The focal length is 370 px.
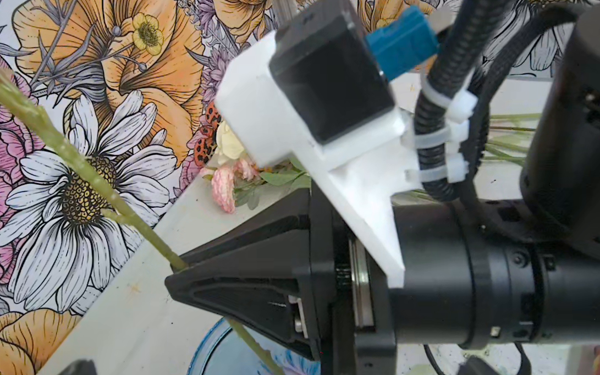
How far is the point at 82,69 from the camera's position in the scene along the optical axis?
1.694ft

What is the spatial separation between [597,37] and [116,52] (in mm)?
601

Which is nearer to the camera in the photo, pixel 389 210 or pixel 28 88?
pixel 389 210

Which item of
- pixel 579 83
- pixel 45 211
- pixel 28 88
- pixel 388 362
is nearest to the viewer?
pixel 579 83

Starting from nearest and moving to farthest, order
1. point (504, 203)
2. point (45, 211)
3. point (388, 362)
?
point (388, 362)
point (504, 203)
point (45, 211)

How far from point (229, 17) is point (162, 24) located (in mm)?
165

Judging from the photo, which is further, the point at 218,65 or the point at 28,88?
the point at 218,65

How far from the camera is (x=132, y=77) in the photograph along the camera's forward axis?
0.583 m

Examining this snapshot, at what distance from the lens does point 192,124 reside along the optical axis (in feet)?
2.330

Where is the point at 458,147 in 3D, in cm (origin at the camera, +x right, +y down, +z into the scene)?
(5.3, -1.3, 13.0)

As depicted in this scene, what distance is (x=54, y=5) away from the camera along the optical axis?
46.9cm

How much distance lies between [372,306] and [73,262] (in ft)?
1.900

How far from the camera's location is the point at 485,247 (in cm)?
14.8

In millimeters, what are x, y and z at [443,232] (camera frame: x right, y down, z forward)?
(57, 16, 153)

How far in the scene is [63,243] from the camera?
1.793ft

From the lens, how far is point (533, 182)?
13.8 cm

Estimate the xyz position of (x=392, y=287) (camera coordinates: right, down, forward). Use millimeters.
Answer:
(35, 36, 147)

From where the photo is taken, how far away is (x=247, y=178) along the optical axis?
2.078 ft

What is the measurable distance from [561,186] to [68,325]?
0.676 metres

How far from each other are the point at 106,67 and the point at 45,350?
0.418 meters

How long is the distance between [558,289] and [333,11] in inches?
4.91

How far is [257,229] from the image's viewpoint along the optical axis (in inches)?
6.62

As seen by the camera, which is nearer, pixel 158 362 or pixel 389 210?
pixel 389 210
